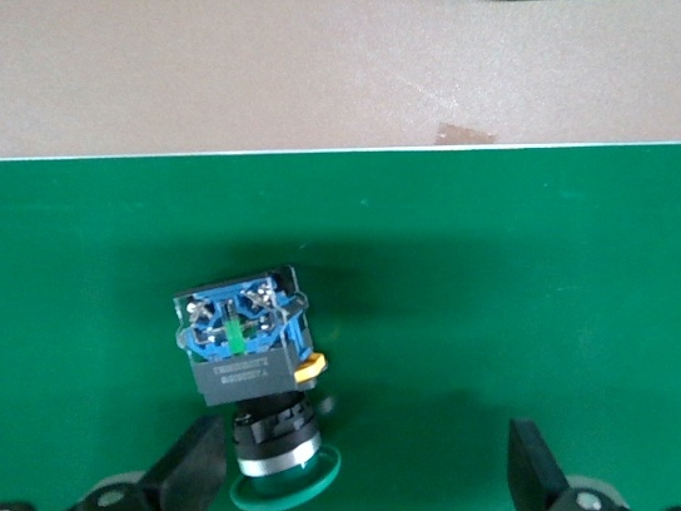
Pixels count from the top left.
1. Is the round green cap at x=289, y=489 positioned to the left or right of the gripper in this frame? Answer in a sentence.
Measured against the claw, the round green cap at x=289, y=489 lies left.
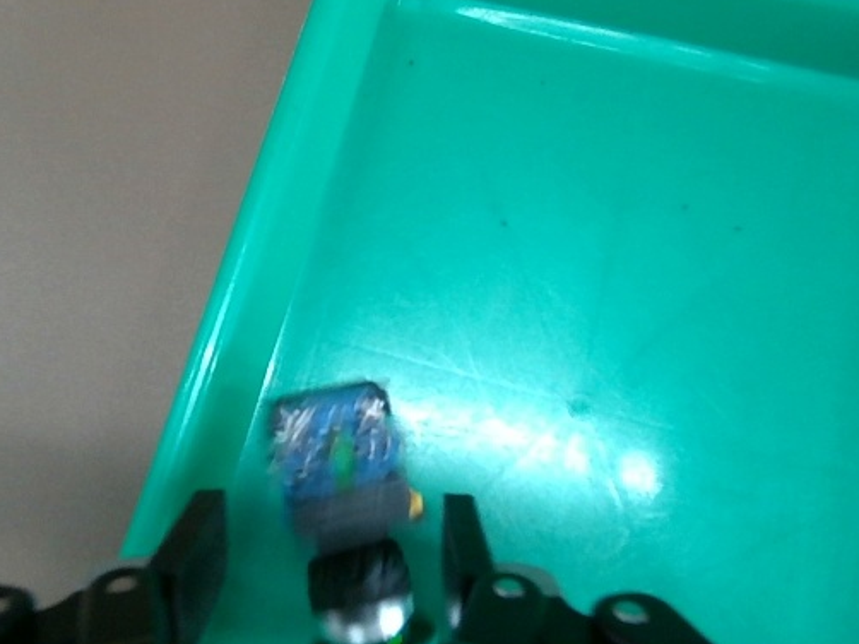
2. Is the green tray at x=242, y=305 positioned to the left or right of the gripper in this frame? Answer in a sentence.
Measured against the claw, the green tray at x=242, y=305 lies left.
